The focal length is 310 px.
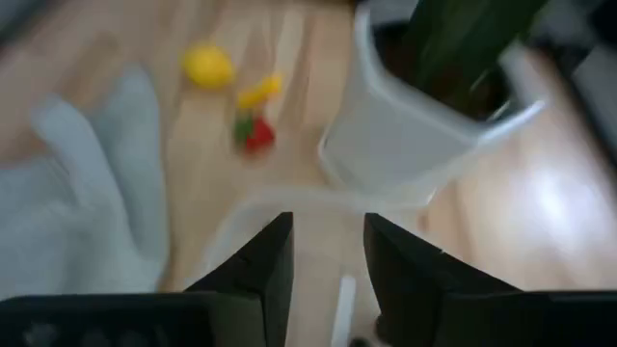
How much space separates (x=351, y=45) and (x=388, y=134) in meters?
0.280

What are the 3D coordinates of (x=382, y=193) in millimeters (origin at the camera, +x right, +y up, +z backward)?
(68, -18, -283)

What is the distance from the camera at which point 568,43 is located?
52.2cm

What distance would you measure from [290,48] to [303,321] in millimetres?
335

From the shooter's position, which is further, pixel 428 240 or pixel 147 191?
pixel 428 240

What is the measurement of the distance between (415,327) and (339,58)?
408mm

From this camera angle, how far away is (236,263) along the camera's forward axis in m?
0.068

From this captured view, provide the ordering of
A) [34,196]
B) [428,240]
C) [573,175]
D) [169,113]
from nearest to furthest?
1. [34,196]
2. [428,240]
3. [169,113]
4. [573,175]

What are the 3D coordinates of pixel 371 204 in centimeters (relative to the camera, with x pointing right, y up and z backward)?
(6.1, -2.9, -29.2)

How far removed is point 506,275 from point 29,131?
462 millimetres

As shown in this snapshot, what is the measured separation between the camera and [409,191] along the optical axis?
10.91 inches

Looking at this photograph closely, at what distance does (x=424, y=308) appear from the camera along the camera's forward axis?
2.63 inches

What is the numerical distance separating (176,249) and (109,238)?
0.184 ft

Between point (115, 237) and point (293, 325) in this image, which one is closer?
point (115, 237)

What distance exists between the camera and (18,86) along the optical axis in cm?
30.7

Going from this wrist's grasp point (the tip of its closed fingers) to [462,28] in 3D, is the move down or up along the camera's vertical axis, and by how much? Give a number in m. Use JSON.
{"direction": "up", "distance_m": 0.108}

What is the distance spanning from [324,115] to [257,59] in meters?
0.117

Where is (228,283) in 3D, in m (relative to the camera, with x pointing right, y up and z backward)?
(-0.015, -0.021, -0.060)

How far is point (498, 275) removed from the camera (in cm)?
29.2

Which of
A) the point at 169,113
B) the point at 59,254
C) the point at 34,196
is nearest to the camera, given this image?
the point at 59,254

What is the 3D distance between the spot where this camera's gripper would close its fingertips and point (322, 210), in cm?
18.3

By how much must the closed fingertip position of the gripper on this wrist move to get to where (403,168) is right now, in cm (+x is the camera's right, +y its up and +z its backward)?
(6.4, 2.2, -13.3)

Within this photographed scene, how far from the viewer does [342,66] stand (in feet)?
1.382

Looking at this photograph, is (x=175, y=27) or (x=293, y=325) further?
(x=175, y=27)

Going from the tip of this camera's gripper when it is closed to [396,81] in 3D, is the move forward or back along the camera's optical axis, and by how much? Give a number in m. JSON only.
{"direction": "forward", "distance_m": 0.089}

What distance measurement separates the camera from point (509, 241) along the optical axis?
316 mm

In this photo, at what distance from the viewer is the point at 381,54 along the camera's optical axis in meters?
0.217
